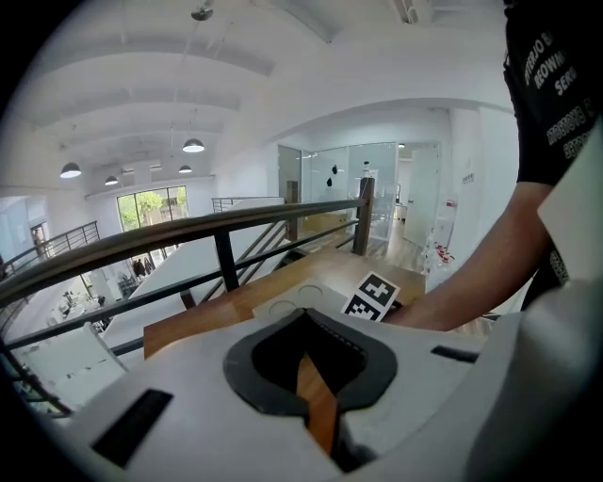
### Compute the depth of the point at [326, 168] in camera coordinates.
Roughly 4.25 meters

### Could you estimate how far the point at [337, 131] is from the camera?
Roughly 3.08 meters

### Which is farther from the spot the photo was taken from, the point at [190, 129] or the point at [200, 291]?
The point at [190, 129]

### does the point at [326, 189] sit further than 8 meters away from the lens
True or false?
False

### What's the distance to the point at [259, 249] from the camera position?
Roughly 2.41 meters

